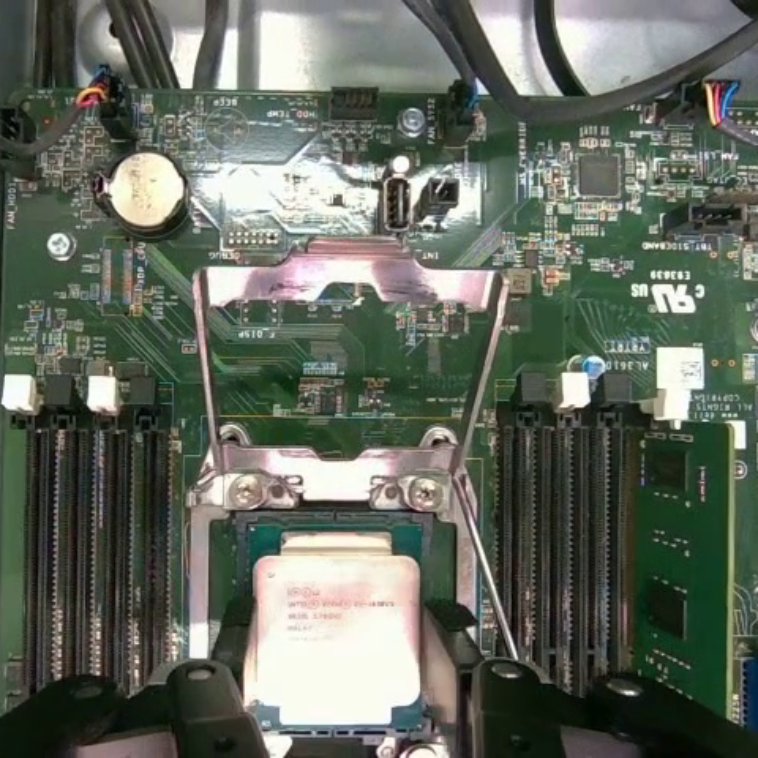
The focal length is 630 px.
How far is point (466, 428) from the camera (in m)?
0.167
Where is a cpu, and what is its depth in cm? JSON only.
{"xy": [337, 638], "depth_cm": 15.6}
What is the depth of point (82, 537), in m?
0.164
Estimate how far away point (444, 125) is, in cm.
16.9
